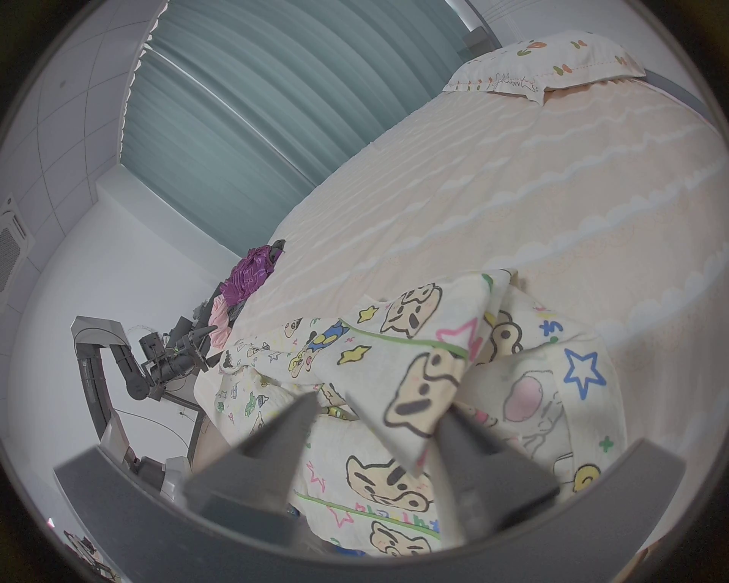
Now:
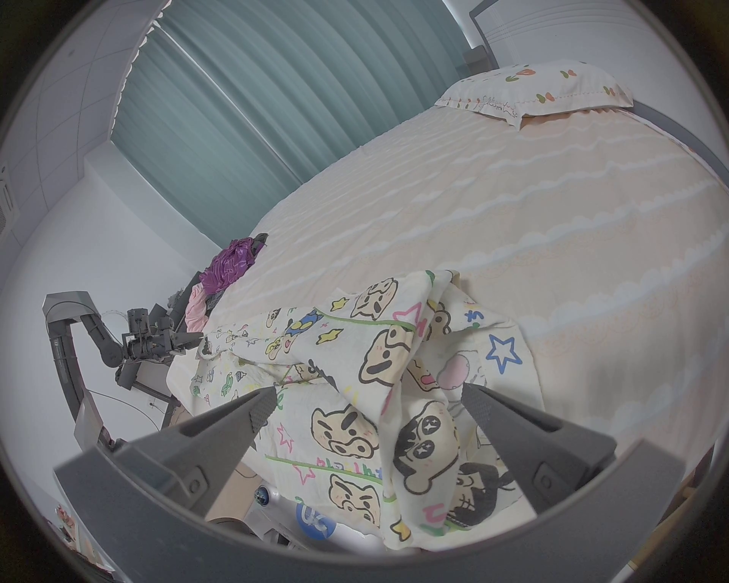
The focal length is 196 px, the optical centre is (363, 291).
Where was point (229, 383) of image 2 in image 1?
[252, 403]
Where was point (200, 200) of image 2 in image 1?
[216, 213]
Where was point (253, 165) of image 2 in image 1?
[265, 173]
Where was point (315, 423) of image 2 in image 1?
[352, 474]
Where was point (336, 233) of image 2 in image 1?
[357, 232]
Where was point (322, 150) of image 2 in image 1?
[332, 150]
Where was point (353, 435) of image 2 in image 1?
[403, 490]
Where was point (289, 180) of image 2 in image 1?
[302, 184]
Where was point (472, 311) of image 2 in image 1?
[549, 321]
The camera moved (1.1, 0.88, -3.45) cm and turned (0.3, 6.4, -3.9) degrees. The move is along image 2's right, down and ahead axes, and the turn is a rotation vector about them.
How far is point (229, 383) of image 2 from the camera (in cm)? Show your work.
Same point in image 1: (252, 403)
Lens distortion: too large to triangulate
Depth by eye ≈ 27.6 cm
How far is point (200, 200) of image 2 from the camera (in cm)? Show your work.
Same point in image 1: (216, 213)
Lens distortion: too large to triangulate
Depth by eye ≈ 171.6 cm
